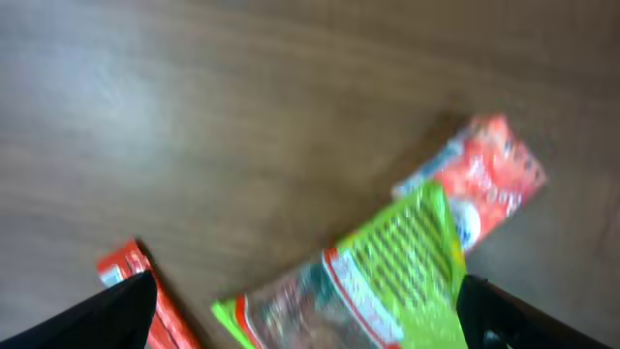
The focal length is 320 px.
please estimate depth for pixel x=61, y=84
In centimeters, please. The depth is 20.0 cm.
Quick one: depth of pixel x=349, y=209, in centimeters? It's about 20.6 cm away.
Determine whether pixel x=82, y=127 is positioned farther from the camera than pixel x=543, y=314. Yes.
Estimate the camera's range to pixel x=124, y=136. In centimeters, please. Roughly 20.2 cm from the viewpoint.
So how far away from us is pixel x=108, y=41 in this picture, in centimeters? About 19.8 cm from the camera.
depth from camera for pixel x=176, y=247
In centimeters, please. 20.6 cm or so.
